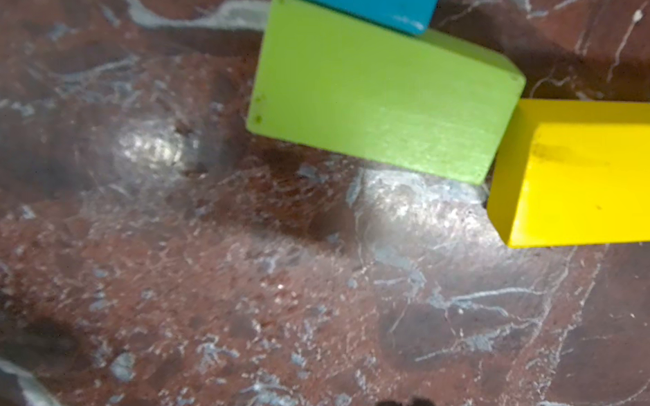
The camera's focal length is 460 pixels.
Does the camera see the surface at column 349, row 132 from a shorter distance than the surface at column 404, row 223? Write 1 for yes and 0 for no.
1
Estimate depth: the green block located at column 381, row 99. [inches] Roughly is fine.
3 inches
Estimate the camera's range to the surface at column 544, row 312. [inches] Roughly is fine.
5 inches
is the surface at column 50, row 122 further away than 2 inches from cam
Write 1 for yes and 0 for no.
1
